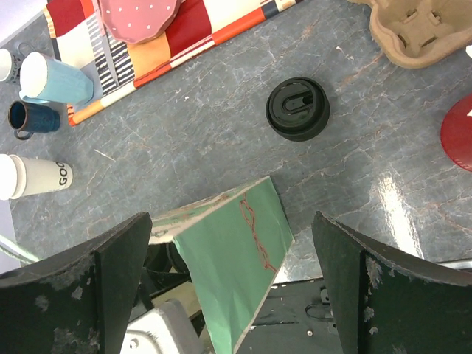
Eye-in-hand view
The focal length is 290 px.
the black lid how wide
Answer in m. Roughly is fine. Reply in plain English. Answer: Probably around 0.09 m.
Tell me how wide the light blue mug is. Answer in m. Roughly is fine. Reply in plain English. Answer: 0.08 m, roughly.
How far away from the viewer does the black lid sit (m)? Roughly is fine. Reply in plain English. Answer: It's about 0.40 m away.
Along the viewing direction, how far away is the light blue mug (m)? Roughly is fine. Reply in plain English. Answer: 0.52 m from the camera.
